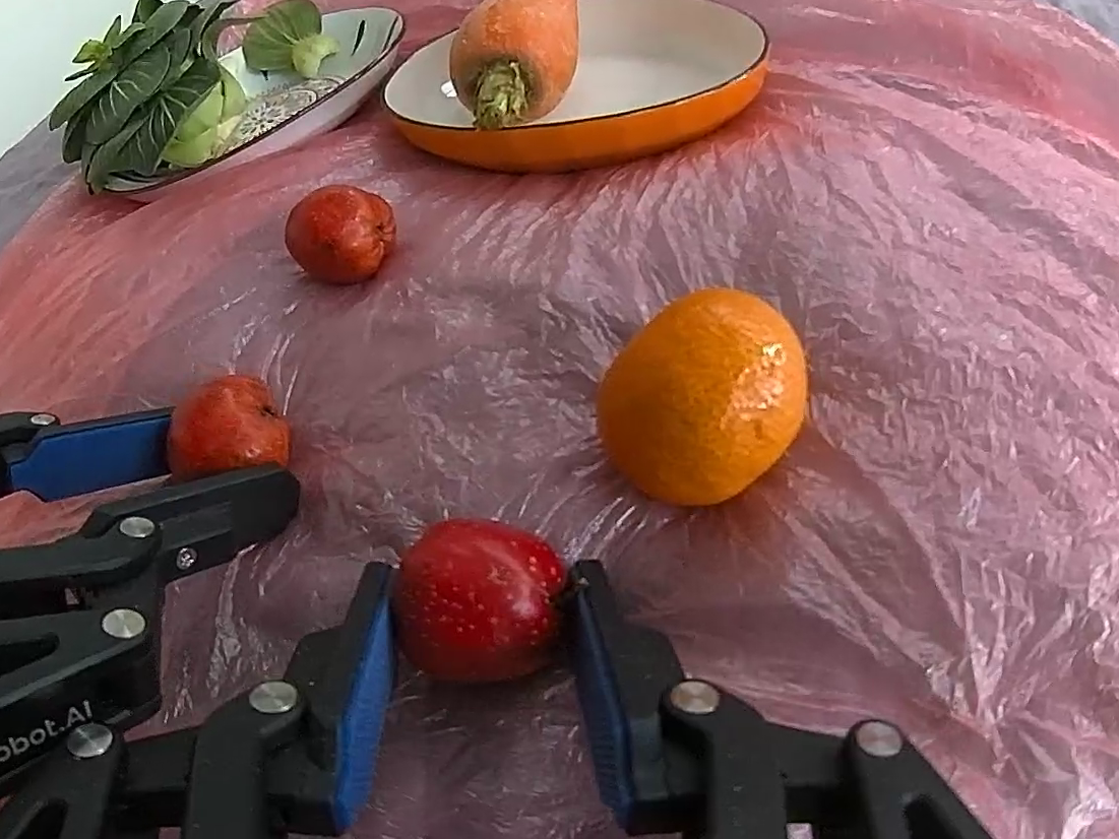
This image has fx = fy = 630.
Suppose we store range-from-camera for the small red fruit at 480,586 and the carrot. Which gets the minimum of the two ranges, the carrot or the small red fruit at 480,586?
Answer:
the small red fruit
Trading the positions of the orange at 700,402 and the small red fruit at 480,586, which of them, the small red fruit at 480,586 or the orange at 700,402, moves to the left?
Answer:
the orange
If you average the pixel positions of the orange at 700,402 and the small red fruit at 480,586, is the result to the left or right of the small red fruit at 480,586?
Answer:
right
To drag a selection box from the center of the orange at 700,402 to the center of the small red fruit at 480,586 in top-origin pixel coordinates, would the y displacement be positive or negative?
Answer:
positive
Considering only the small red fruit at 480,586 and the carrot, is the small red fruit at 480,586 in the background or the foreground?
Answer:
the foreground
